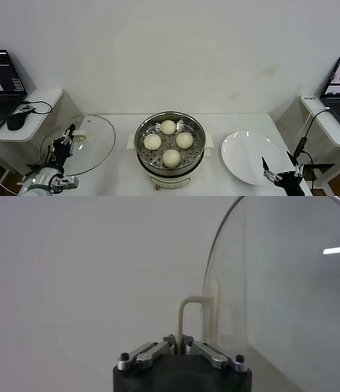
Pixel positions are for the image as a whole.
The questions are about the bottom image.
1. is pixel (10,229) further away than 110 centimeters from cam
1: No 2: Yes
1
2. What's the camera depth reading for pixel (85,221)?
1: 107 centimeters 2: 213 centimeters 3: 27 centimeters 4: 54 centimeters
4
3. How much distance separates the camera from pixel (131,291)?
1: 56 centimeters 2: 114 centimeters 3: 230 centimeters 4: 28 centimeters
1
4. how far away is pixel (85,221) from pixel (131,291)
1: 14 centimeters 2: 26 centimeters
2
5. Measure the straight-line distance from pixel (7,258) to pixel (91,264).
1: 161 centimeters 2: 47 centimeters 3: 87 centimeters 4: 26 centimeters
4
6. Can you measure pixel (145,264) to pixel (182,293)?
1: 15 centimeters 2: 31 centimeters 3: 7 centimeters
1
